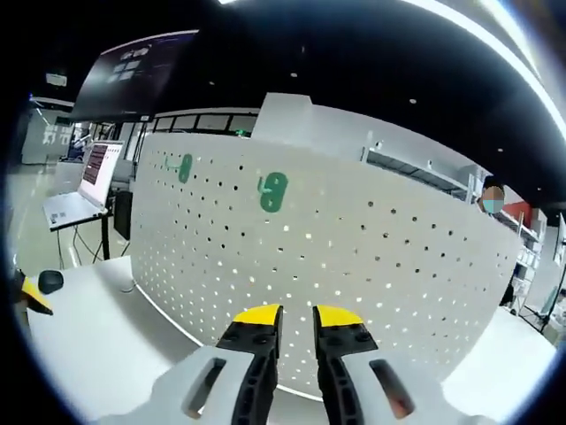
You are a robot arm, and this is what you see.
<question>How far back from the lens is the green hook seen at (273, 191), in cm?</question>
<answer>20.5 centimetres</answer>
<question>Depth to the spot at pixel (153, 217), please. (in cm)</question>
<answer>27.7 centimetres</answer>
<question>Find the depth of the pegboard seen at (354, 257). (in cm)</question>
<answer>18.6 centimetres</answer>
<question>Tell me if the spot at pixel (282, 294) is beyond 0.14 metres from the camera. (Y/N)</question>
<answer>Y</answer>
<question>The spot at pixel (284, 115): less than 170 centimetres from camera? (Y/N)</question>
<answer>N</answer>
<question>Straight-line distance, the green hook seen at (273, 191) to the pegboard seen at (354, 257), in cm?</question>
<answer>11.2 centimetres</answer>
